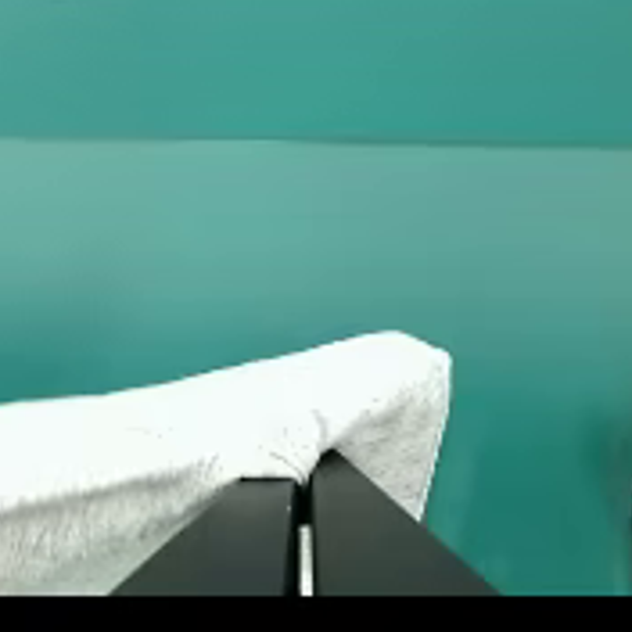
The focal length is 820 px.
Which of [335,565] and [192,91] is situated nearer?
[335,565]

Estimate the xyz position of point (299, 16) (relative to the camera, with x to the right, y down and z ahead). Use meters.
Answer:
(-0.014, -0.254, 0.707)

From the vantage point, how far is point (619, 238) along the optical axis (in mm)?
702

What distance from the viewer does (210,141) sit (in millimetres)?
797

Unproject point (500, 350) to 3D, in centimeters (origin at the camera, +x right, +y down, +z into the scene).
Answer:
(14.3, 2.7, 65.1)

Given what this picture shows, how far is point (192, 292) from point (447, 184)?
24.6 centimetres

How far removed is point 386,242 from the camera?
2.358 feet

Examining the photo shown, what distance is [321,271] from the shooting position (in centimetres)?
70.9

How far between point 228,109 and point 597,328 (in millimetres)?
384

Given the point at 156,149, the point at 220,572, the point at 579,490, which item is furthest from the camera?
the point at 156,149

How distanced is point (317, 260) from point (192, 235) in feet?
0.402

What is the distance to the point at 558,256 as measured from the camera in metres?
0.697

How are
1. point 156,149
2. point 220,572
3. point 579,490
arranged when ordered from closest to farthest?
point 220,572 < point 579,490 < point 156,149

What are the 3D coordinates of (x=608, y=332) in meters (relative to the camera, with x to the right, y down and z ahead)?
(0.225, 0.013, 0.654)

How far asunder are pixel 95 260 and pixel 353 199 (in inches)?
9.51

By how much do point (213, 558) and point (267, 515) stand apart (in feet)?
0.056

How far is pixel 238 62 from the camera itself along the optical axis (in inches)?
29.13

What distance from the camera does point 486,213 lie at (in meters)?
0.726

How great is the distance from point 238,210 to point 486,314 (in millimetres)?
244

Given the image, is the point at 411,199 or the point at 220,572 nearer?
the point at 220,572

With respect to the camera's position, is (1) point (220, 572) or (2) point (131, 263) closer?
(1) point (220, 572)

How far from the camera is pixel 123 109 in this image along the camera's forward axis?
2.553 ft

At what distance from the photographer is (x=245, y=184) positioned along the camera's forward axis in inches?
30.26
